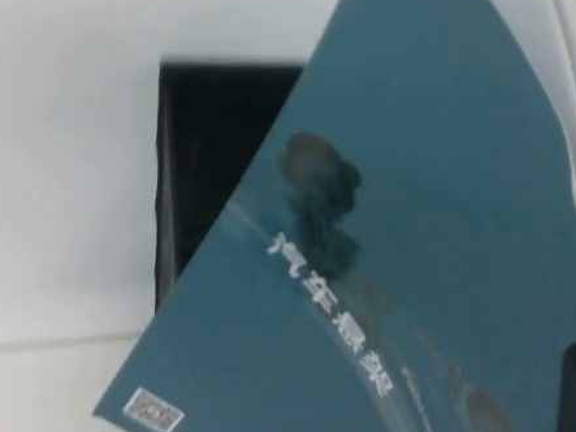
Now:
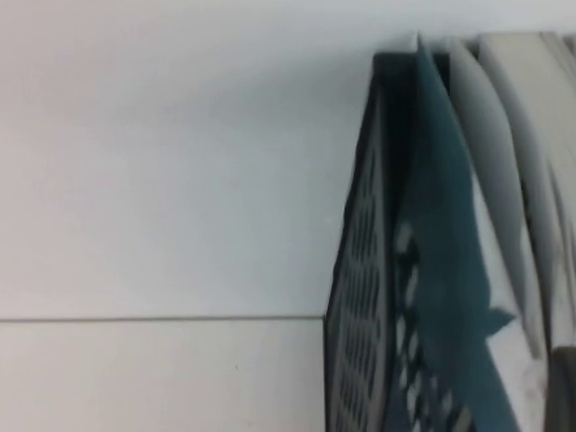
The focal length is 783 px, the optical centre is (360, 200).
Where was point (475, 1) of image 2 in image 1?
[221, 31]
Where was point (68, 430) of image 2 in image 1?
out of view
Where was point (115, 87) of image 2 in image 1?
out of view
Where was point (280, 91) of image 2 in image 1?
[71, 110]
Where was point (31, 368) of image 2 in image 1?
out of view
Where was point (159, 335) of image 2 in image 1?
out of view
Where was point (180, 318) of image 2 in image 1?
out of view
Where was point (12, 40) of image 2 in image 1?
out of view
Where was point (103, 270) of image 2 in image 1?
out of view
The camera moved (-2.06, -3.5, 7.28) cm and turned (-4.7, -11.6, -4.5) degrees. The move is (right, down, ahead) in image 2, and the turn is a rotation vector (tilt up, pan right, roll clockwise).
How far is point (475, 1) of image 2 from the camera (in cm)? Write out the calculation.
In image 1: (221, 31)
Lens distortion: small
With the camera's turn undone = (221, 31) rotated by (4.7, 11.6, 4.5) degrees = (396, -39)
Shift in x = 396 - 475 = -79 px
Pixels from centre = 396 - 360 = 36 px
Depth = (focal length * move right - pixels from centre * move ahead) / shift = (783 * (-2.06) - 36 * 7.28) / (-79) = (-1612.98 - 262.08) / (-79) = -1875.06 / (-79) = 23.7 cm
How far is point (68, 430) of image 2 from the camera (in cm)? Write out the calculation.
In image 1: out of view, so can't triangulate
Depth ≈ 46.0 cm
